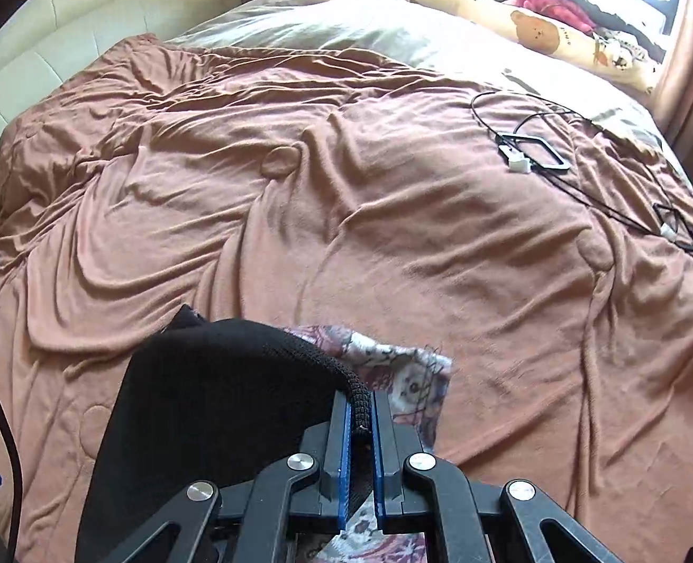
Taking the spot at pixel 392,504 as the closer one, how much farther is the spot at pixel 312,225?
roughly 29.6 cm

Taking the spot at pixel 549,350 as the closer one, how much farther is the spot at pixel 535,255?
roughly 5.8 cm

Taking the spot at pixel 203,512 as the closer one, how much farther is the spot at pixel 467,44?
roughly 67.1 cm

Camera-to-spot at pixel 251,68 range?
roughly 67.0 cm

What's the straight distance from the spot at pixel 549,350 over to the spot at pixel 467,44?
roughly 87.3 cm

